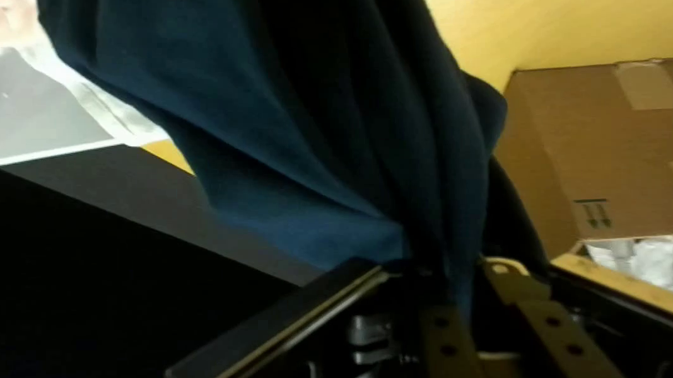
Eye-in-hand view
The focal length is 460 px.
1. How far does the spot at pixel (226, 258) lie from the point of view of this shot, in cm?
Roughly 248.8 centimeters from the viewpoint.
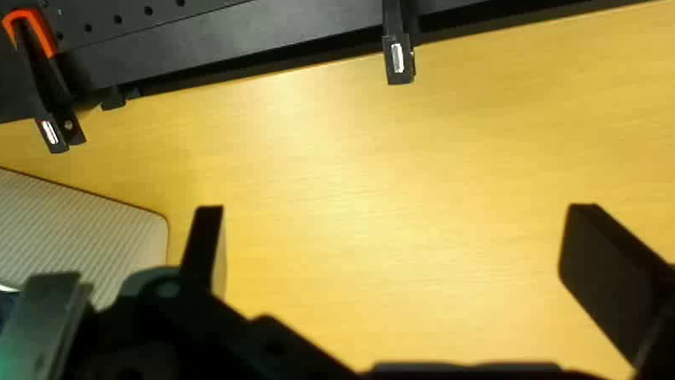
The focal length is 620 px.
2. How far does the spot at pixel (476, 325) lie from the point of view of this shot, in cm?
Roughly 65.3 centimeters from the viewpoint.
